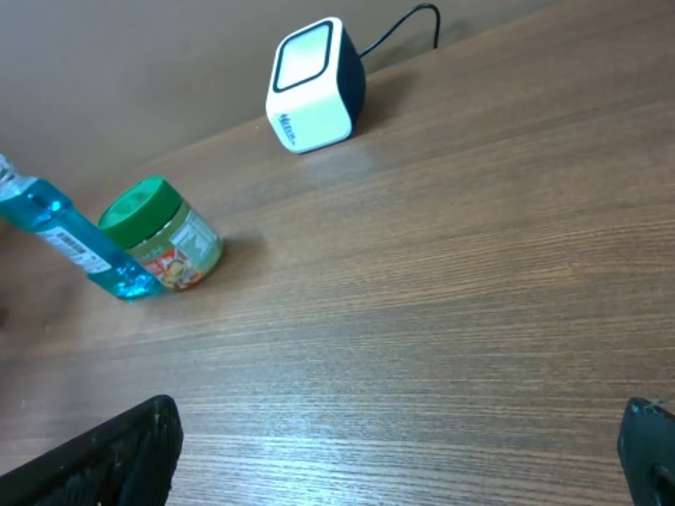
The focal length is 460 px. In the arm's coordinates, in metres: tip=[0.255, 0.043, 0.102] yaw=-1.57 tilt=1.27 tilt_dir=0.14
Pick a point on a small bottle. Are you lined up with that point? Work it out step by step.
Small bottle: pixel (31, 204)
Where the gripper would land, going straight down: below the picture
Offset right in the picture ≈ -0.329 m
Offset up in the picture ≈ 0.246 m
Picture right, in the arm's axes = (cos(yaw), sin(yaw)) = (cos(-1.57), sin(-1.57)) = (0.001, -1.000)
Picture up, in the arm's axes = (-sin(yaw), cos(yaw)) = (1.000, 0.001)
Move = offset right * picture right + offset up * picture up = -0.329 * (0.001, -1.000) + 0.246 * (1.000, 0.001) = (0.246, 0.329) m
Goal = tip + move = (0.255, 0.043) + (0.246, 0.329) = (0.501, 0.372) m
Length of the move = sqrt(0.246^2 + 0.329^2) = 0.411 m
Lined up (within 0.02 m)? 0.411 >= 0.02, so no
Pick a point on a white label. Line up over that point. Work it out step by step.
White label: pixel (65, 243)
Where the gripper would land, going straight down: below the picture
Offset right in the picture ≈ -0.339 m
Offset up in the picture ≈ 0.245 m
Picture right, in the arm's axes = (cos(yaw), sin(yaw)) = (cos(-1.57), sin(-1.57)) = (0.001, -1.000)
Picture up, in the arm's axes = (-sin(yaw), cos(yaw)) = (1.000, 0.001)
Move = offset right * picture right + offset up * picture up = -0.339 * (0.001, -1.000) + 0.245 * (1.000, 0.001) = (0.245, 0.339) m
Goal = tip + move = (0.255, 0.043) + (0.245, 0.339) = (0.500, 0.382) m
Length of the move = sqrt(0.245^2 + 0.339^2) = 0.418 m
Lined up before moving (within 0.02 m)? 0.418 >= 0.02, so no
